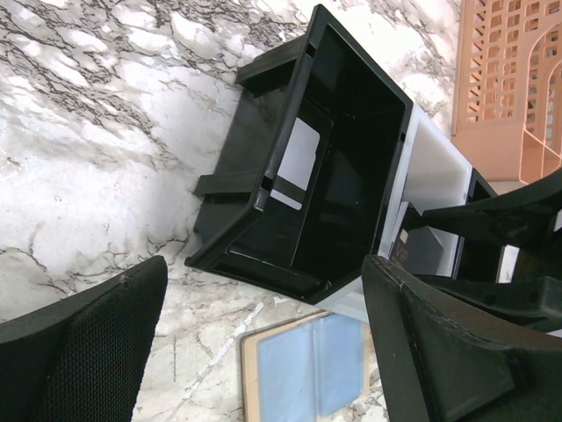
Measured in 3D, the distance from the spot at pixel 554,129 to the spot at pixel 38,266 is 738 mm.
The spot at pixel 281,325 sits 327 mm from the camera.
Checking the spot at pixel 457,63 against the spot at pixel 212,156, the one with less depth is the spot at pixel 212,156.
